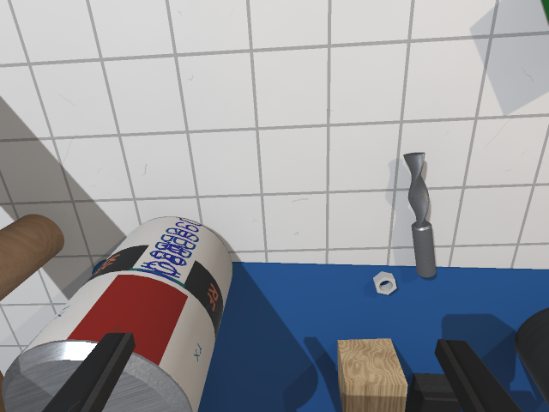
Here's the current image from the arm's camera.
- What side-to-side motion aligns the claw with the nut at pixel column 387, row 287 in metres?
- right by 0.070 meters
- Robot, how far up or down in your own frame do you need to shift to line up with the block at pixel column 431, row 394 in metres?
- down by 0.147 meters
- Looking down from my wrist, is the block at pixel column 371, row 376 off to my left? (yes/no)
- no
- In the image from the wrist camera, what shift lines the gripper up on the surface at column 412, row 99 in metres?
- right by 0.069 meters, up by 0.056 meters
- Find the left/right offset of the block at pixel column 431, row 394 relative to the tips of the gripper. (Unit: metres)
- right by 0.109 meters
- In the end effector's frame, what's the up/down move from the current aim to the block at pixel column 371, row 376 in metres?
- down by 0.115 meters
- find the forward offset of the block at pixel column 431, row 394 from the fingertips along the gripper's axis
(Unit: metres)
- around 0.094 meters
